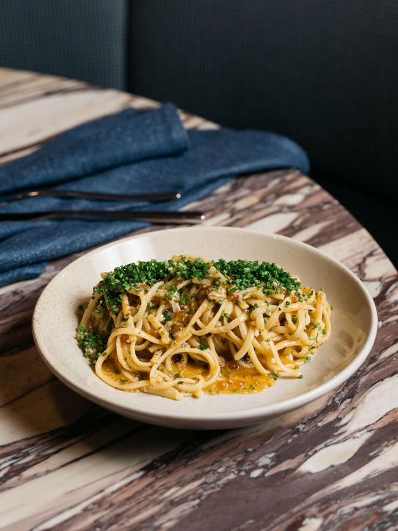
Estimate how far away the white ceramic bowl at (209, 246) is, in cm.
62.5
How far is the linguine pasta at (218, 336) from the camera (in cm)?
62.2
